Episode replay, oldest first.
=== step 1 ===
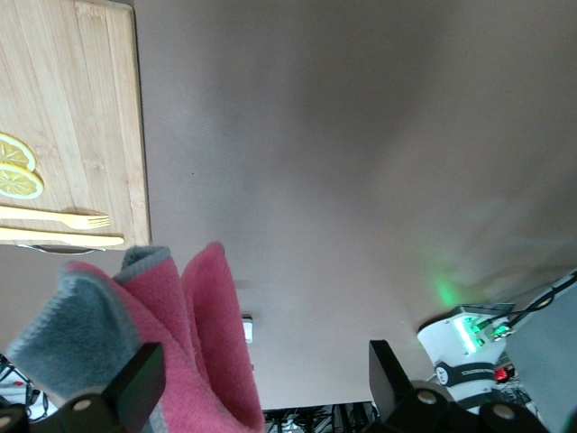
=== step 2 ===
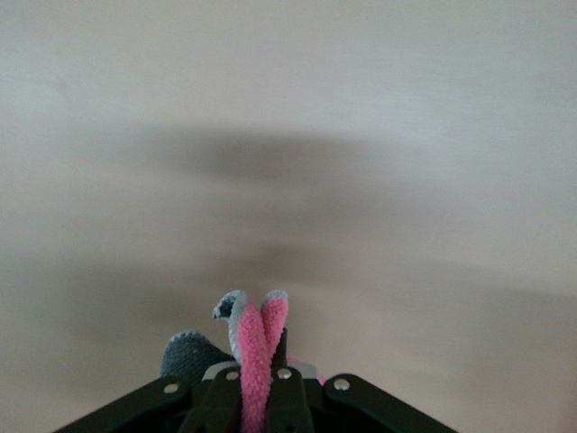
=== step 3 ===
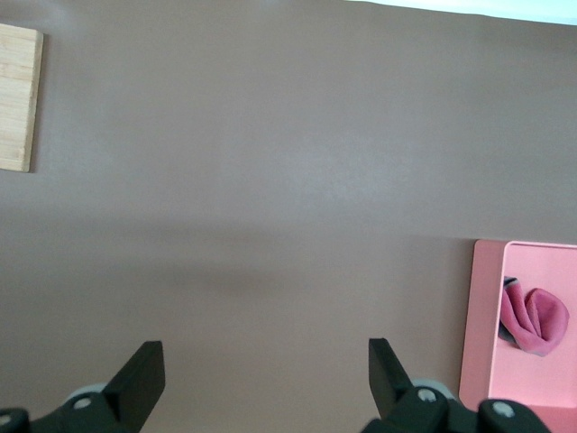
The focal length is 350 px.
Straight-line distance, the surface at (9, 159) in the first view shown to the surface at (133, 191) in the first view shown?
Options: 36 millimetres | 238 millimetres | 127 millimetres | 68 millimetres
127 millimetres
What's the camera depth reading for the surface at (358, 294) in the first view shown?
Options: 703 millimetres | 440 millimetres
703 millimetres
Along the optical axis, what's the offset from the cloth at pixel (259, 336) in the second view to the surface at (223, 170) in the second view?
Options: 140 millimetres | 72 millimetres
140 millimetres
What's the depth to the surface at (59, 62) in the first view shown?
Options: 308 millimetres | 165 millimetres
308 millimetres
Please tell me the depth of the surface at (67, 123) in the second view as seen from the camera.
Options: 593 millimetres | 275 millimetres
275 millimetres
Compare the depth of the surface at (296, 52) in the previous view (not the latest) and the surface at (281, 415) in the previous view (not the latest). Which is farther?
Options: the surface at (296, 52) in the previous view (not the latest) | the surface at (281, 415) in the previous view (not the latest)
the surface at (296, 52) in the previous view (not the latest)
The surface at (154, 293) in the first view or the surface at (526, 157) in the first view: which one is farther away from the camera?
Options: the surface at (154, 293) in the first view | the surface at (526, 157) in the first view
the surface at (526, 157) in the first view
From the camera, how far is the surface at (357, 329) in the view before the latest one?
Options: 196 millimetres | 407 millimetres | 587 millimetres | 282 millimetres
282 millimetres
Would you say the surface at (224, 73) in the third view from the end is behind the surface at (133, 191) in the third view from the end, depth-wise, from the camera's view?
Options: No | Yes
No
